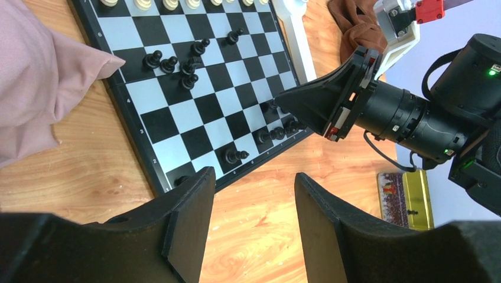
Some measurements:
Q1. The black pawn at (152, 58): nearer than 80 mm to the end effector's fingertips? Answer yes or no.
A1. No

Q2. Say how far the tool tip is from the board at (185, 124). (Unit: mm) Just the number.
A2. 157

Q3. How big is the gap between the gripper tips and the pink cloth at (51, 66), in mm? Just the number.
A3. 141

